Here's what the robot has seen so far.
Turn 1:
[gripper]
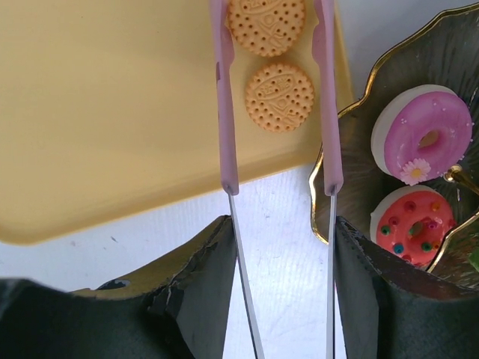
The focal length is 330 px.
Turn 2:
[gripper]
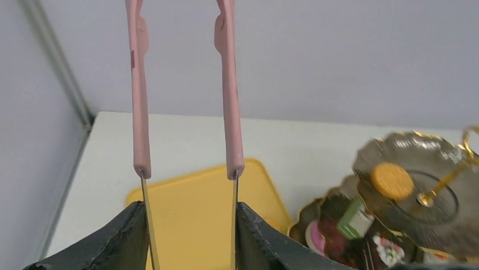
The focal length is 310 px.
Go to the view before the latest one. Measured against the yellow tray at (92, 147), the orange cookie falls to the right in the image.
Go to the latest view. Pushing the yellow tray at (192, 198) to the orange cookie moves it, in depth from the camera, closer
